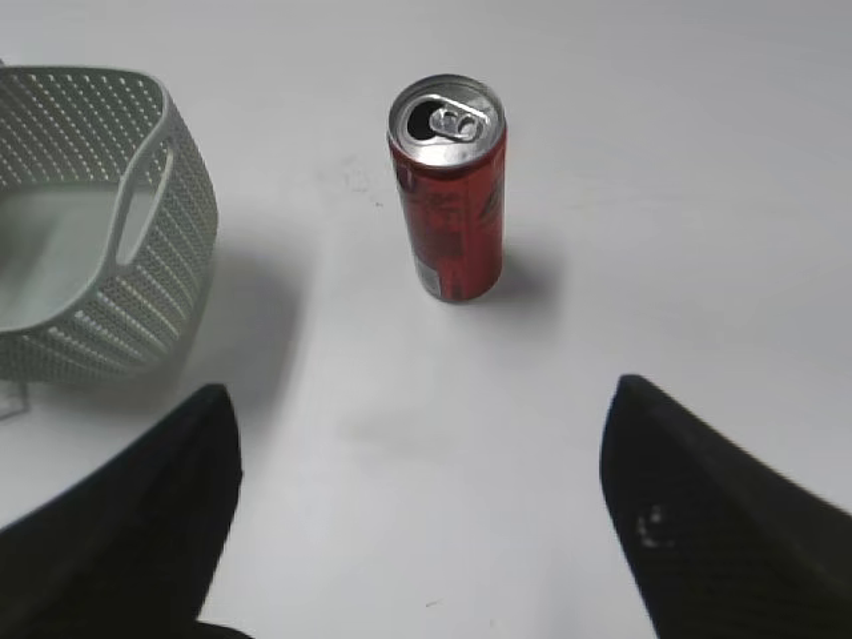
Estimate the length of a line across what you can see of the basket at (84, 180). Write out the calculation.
Physical size ≈ 15.4 cm
Edges: (108, 69), (108, 378)
Size in the image = 378 − 69 = 309 px
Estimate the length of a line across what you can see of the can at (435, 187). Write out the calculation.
Physical size ≈ 5.0 cm
Edges: (398, 187), (503, 187)
Size in the image = 503 − 398 = 105 px
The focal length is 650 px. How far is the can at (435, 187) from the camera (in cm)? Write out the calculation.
Distance = focal length × physical size ÷ size in the image = 650 × 5.0 ÷ 105 = 31.0 cm
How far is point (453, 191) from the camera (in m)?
0.292
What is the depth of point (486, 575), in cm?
33.3
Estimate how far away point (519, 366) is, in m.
0.377
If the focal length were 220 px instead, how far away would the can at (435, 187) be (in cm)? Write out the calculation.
Distance = focal length × physical size ÷ size in the image = 220 × 5.0 ÷ 105 = 10.5 cm
